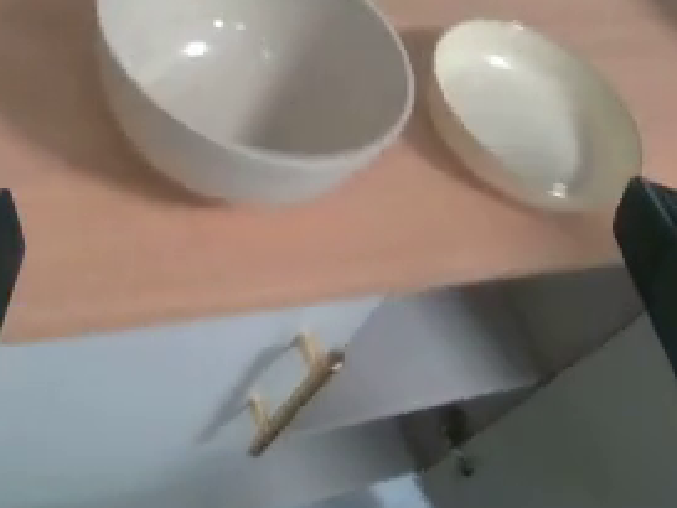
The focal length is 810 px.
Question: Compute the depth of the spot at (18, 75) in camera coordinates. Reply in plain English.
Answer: The distance between the camera and the spot at (18, 75) comes out to 32.7 centimetres.

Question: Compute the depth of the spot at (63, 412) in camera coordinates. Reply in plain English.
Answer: The distance between the camera and the spot at (63, 412) comes out to 38.3 centimetres.

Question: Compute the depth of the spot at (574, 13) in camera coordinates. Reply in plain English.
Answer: The distance between the camera and the spot at (574, 13) comes out to 58.2 centimetres.

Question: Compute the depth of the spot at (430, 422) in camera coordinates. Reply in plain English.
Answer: The distance between the camera and the spot at (430, 422) comes out to 98.3 centimetres.

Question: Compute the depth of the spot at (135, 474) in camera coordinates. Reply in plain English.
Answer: The distance between the camera and the spot at (135, 474) comes out to 54.4 centimetres.

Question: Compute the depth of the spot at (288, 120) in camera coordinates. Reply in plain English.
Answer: The distance between the camera and the spot at (288, 120) comes out to 37.3 centimetres.

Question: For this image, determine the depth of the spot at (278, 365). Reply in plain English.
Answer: Looking through the camera, the spot at (278, 365) is about 44.4 centimetres away.

